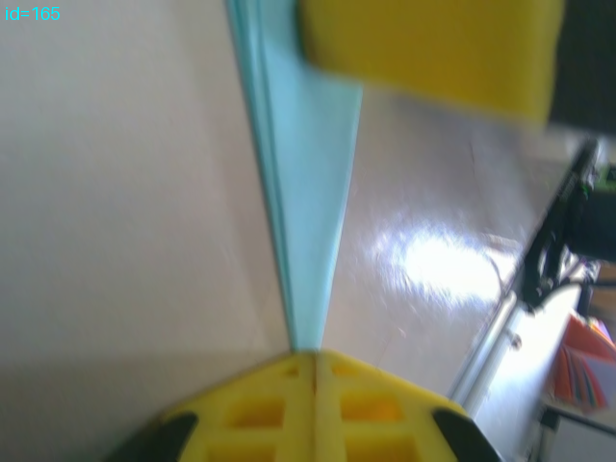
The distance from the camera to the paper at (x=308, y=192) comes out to 8.1 cm.
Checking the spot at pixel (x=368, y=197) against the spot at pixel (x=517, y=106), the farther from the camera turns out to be the spot at pixel (x=368, y=197).
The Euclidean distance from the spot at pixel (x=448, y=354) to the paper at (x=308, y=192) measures 14.4 cm.
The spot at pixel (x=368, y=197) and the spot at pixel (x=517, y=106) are 5.1 cm apart.
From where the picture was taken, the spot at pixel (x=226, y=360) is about 7.6 cm away.
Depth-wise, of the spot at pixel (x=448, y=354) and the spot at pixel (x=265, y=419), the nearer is the spot at pixel (x=265, y=419).
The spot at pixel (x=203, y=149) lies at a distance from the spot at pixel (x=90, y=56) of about 2.0 cm.
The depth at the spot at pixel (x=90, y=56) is 4.7 cm.
